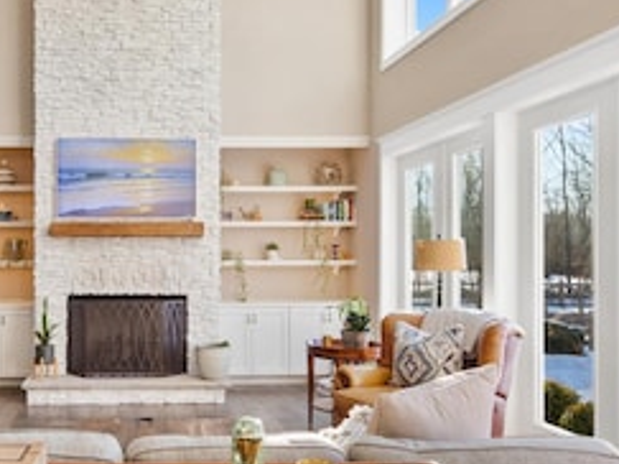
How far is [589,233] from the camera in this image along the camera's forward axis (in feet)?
15.3

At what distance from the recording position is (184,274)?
6979mm

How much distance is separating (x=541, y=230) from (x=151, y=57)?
3.73 m

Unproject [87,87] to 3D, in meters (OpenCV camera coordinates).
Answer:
(-2.06, -1.34, 6.76)

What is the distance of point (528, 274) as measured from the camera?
17.2 feet

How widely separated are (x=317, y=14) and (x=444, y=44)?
1.98 m

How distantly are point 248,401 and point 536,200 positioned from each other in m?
2.91

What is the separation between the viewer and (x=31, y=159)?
7211 mm

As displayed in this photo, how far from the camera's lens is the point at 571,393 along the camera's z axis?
4.87 m

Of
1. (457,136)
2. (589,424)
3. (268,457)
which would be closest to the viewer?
(268,457)

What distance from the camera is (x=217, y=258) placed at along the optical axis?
709 centimetres

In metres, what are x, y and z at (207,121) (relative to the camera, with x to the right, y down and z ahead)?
(-0.98, -1.03, 7.05)

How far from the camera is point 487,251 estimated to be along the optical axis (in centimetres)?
554

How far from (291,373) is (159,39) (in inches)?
135

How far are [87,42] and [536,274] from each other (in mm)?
4275

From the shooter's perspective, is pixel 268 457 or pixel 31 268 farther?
pixel 31 268

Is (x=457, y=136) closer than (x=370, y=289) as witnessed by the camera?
Yes

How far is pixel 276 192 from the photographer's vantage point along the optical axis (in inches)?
307

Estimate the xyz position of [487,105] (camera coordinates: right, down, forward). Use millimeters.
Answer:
(1098, -821, 5375)

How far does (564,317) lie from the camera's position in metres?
4.93

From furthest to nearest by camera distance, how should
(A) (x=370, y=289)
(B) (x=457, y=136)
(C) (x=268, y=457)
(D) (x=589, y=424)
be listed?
(A) (x=370, y=289) > (B) (x=457, y=136) > (D) (x=589, y=424) > (C) (x=268, y=457)

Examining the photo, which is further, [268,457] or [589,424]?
[589,424]

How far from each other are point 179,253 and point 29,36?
2.55m
